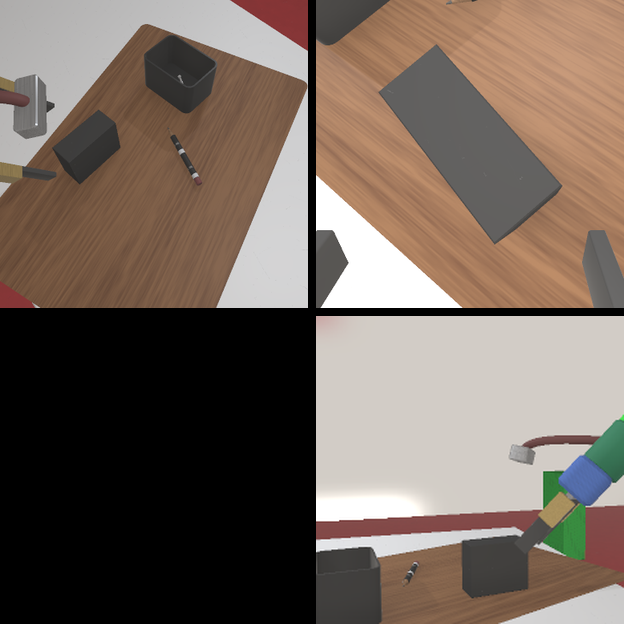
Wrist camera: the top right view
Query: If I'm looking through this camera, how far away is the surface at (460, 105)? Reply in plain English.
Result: From the viewpoint of this photo, the surface at (460, 105) is 13.2 cm away.
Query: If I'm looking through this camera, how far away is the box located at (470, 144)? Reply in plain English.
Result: From the viewpoint of this photo, the box located at (470, 144) is 12.6 cm away.
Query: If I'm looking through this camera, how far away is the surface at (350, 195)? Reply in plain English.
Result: From the viewpoint of this photo, the surface at (350, 195) is 23.2 cm away.
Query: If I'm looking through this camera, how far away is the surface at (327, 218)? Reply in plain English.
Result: From the viewpoint of this photo, the surface at (327, 218) is 23.4 cm away.
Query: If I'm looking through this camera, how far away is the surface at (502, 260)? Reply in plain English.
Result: From the viewpoint of this photo, the surface at (502, 260) is 18.8 cm away.
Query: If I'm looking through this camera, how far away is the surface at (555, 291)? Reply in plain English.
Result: From the viewpoint of this photo, the surface at (555, 291) is 17.3 cm away.
